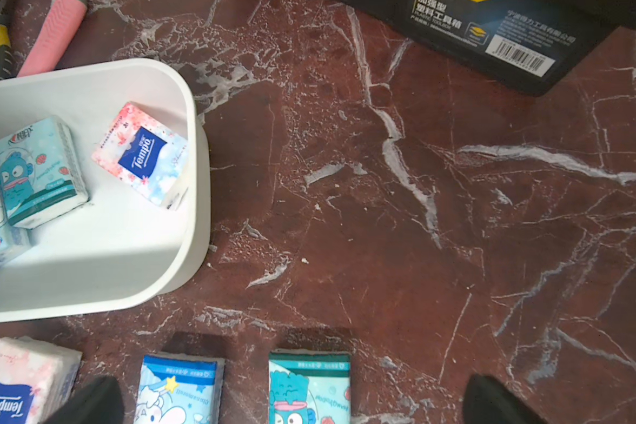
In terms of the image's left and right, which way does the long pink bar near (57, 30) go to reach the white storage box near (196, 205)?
right
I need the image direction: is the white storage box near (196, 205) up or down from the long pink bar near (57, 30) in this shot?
down
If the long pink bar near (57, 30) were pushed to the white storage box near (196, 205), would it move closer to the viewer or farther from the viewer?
closer
